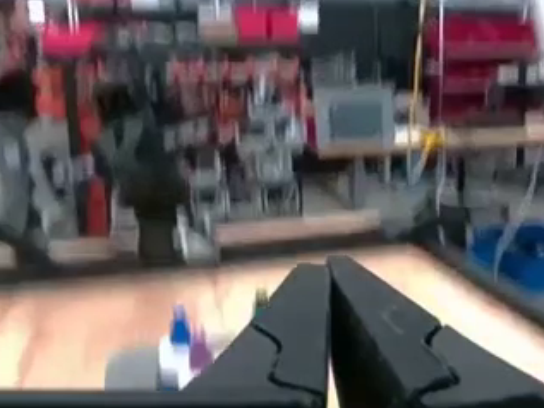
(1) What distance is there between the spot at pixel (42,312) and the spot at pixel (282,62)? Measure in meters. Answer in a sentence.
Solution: The spot at pixel (282,62) lies at a distance from the spot at pixel (42,312) of about 1.78 meters.
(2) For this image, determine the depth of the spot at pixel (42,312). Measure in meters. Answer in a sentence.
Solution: The camera sees the spot at pixel (42,312) at a depth of 0.63 meters.
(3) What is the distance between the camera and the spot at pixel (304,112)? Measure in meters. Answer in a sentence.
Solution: The estimated depth of the spot at pixel (304,112) from the camera is 2.36 meters.
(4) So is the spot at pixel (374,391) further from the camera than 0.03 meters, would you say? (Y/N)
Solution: Y
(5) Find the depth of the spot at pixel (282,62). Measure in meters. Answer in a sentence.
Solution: From the look of it, the spot at pixel (282,62) is 2.24 meters from the camera.
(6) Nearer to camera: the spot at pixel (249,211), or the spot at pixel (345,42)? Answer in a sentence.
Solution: When the spot at pixel (249,211) and the spot at pixel (345,42) are compared by distance to the camera, the closer is the spot at pixel (249,211).
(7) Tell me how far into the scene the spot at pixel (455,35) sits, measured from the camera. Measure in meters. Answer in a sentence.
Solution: The spot at pixel (455,35) lies at roughly 4.52 meters from the camera.
